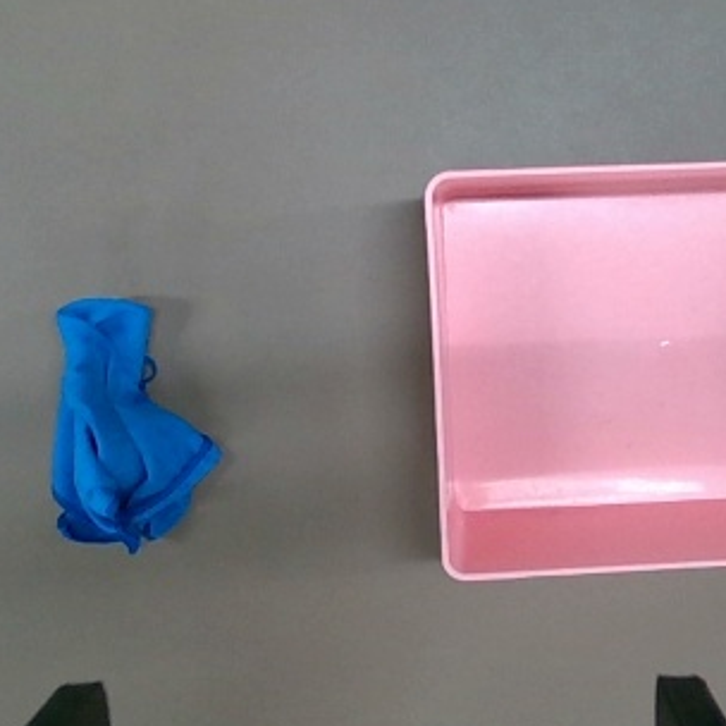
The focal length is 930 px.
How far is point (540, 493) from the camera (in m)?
0.64
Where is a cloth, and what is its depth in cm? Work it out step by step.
Position in the image: (130, 462)
Endpoints: (137, 304), (137, 550)
Span in the image = 550 - 304 = 246 px
Actual span ≈ 16.3 cm
Depth = focal length * actual span / span in the image = 930 * 16.3 / 246 = 61.6 cm
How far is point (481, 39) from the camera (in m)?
0.59
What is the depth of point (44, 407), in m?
0.63
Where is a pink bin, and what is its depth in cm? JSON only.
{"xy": [708, 366], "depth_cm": 62.3}
